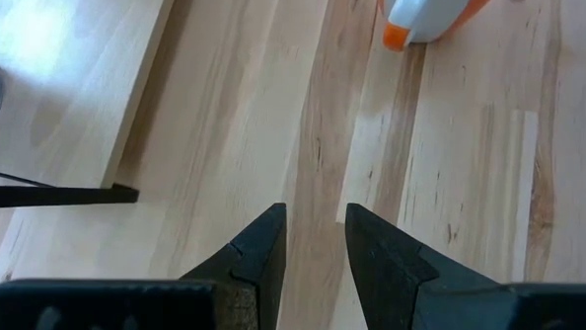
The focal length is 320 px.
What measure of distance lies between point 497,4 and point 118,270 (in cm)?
37.1

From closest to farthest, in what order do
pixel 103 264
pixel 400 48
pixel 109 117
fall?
1. pixel 400 48
2. pixel 109 117
3. pixel 103 264

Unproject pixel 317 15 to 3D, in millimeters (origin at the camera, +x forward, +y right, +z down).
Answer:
(275, 21, -129)

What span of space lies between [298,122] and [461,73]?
0.438 ft

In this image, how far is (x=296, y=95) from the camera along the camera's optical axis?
261mm

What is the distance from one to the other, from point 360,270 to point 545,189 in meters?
0.21

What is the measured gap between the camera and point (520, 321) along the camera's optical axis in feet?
0.13

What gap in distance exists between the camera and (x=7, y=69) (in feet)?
0.80

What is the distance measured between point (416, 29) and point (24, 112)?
0.28m

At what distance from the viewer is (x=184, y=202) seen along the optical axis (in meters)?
0.25

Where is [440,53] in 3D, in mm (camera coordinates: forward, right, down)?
(255, 119, -89)

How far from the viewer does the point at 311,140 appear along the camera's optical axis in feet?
0.83

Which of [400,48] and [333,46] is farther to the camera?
[333,46]

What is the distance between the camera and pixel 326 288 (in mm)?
228

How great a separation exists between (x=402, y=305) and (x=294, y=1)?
0.904 ft

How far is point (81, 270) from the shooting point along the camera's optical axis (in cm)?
25.0

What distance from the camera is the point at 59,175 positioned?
0.22 m

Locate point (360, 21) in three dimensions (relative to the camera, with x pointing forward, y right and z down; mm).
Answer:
(269, 57, -121)

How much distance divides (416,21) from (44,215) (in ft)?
1.03

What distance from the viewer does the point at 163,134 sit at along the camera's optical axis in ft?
0.88

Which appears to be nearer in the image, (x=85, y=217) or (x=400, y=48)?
(x=400, y=48)

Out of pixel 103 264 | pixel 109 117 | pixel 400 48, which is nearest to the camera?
pixel 400 48
